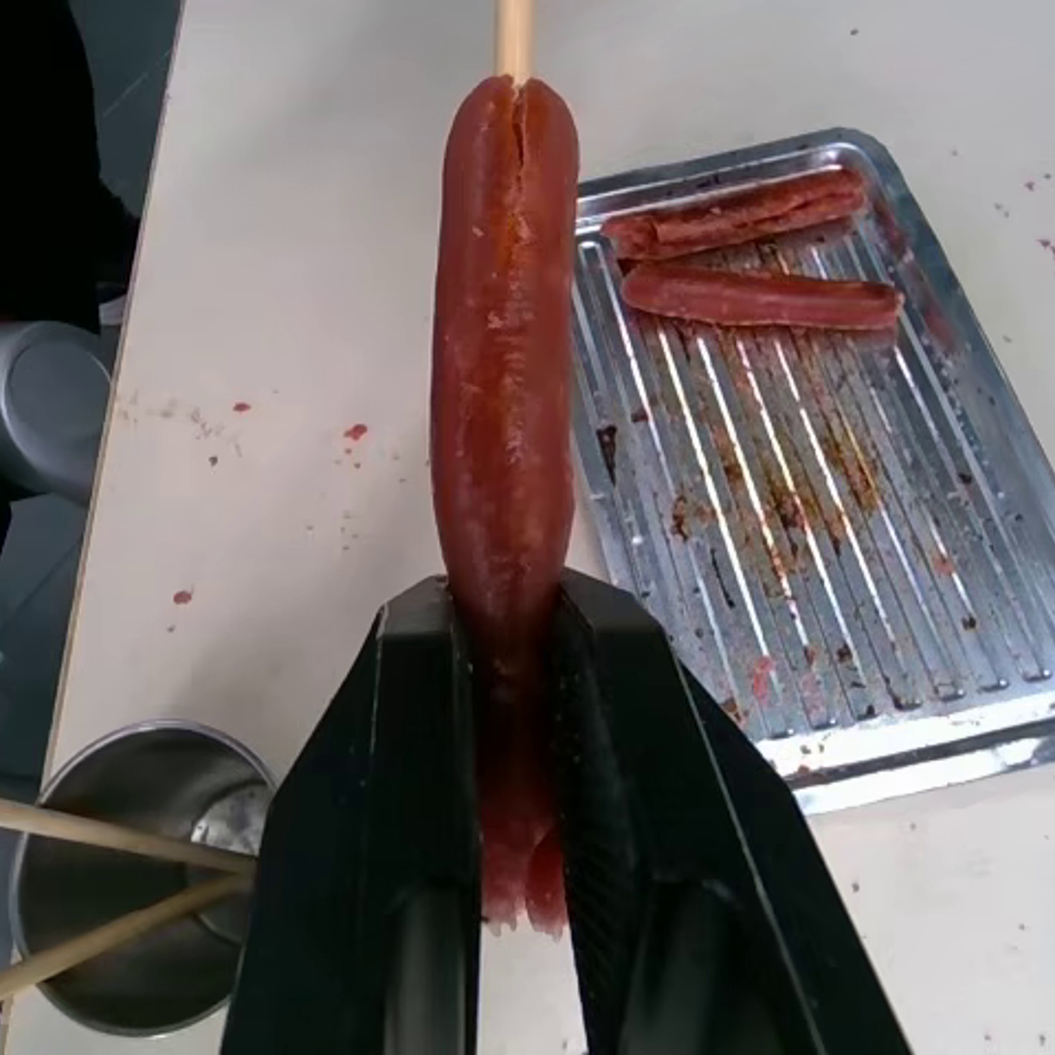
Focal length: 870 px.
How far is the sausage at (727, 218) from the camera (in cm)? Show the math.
Real size ~ 8.7 cm
Edge pixels: (615, 244), (863, 188)
Size in the image = sqrt((863 - 615)**2 + (244 - 188)**2) = 254 px
Depth = focal length * real size / size in the image = 870 * 8.7 / 254 = 29.8 cm
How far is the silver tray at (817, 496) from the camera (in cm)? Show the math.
Real size ~ 22.7 cm
Edge pixels: (654, 170), (959, 781)
Size in the image = sqrt((959 - 654)**2 + (781 - 170)**2) = 683 px
Depth = focal length * real size / size in the image = 870 * 22.7 / 683 = 28.9 cm
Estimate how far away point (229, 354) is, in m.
0.331
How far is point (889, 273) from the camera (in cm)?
29.8
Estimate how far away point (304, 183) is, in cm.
35.3
